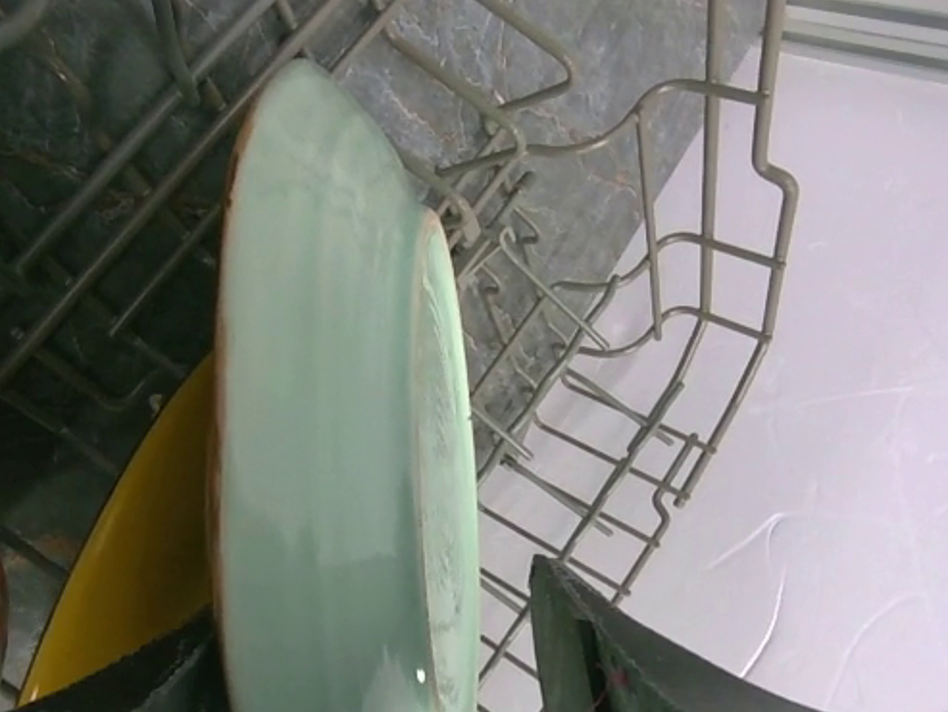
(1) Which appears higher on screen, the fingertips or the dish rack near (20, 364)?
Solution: the dish rack near (20, 364)
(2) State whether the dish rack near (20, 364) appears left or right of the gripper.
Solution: left
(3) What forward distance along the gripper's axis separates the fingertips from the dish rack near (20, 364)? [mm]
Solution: 50 mm
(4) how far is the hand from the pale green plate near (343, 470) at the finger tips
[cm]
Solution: 5.6 cm
